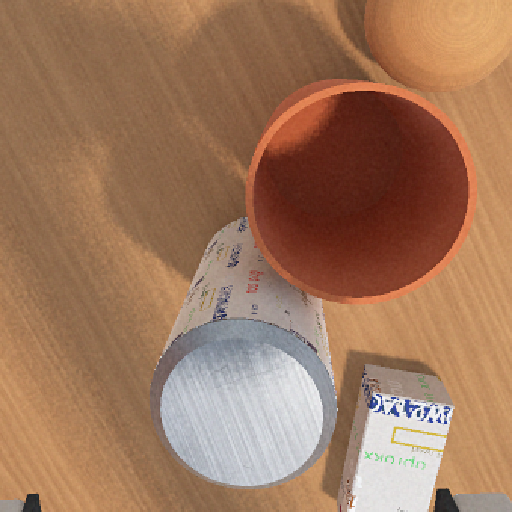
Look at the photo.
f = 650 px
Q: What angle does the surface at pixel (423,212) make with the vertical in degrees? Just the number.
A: 0
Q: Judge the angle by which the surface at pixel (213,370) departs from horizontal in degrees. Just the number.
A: 0
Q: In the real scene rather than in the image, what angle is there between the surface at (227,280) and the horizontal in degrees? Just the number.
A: 90
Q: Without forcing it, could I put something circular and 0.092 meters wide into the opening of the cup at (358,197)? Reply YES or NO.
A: NO
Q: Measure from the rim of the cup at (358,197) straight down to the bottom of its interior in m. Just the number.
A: 0.102
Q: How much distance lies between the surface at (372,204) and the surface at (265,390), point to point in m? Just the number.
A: 0.141
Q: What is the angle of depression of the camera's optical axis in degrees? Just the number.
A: 73
